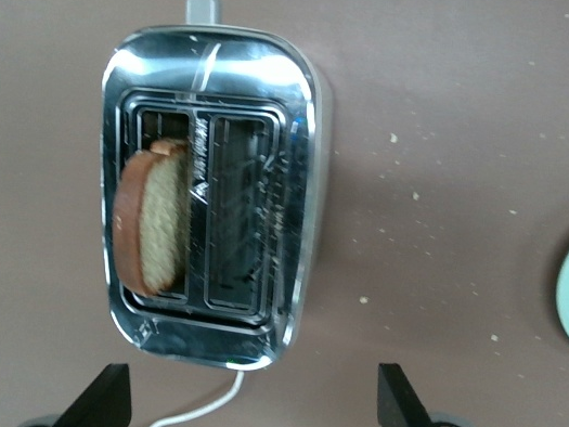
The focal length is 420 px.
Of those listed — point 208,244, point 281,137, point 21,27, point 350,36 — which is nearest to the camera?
point 281,137

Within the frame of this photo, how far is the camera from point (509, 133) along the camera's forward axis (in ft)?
1.37

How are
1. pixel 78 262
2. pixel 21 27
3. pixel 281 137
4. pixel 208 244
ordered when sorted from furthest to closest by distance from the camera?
pixel 78 262 > pixel 21 27 > pixel 208 244 > pixel 281 137

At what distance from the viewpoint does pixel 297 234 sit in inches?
11.32

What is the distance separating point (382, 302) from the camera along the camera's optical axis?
1.587 feet

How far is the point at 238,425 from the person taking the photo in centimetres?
56.1

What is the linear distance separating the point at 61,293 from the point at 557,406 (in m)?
0.63

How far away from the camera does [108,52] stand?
1.502 feet

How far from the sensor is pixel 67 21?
0.46m

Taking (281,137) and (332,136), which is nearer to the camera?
(281,137)

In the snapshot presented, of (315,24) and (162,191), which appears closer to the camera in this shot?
(162,191)

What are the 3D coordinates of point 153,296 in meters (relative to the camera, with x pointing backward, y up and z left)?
(-0.313, -0.062, 0.098)

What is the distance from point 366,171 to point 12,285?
19.30 inches

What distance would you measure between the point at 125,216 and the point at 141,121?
0.225 feet

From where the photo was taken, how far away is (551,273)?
1.460 ft

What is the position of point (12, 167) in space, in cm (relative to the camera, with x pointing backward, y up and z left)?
(-51.4, 5.7, 33.7)

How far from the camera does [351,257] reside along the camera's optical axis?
475 mm

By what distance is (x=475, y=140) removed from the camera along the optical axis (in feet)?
1.39

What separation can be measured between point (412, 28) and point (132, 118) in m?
0.28

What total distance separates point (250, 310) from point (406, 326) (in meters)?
0.25

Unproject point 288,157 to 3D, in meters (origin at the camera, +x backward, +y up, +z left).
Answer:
(-0.274, 0.036, -0.003)

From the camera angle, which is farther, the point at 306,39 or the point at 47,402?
the point at 47,402

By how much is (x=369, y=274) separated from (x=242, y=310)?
0.21 metres
